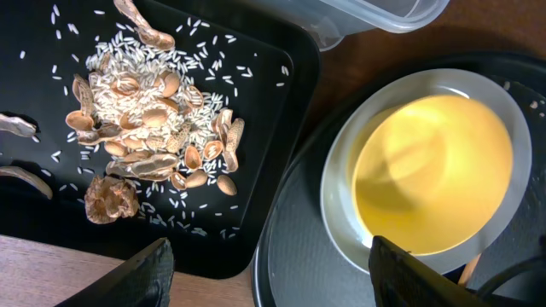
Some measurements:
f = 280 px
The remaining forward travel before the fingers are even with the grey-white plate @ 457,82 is 149 millimeters.
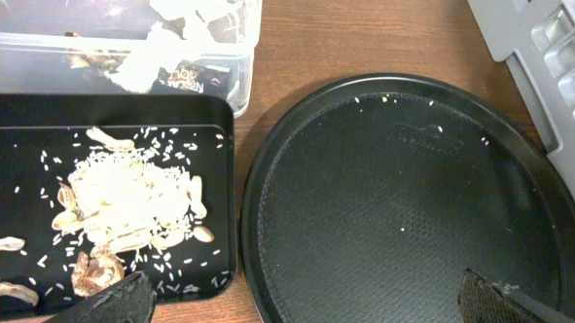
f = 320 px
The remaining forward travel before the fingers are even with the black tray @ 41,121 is 220 millimeters.
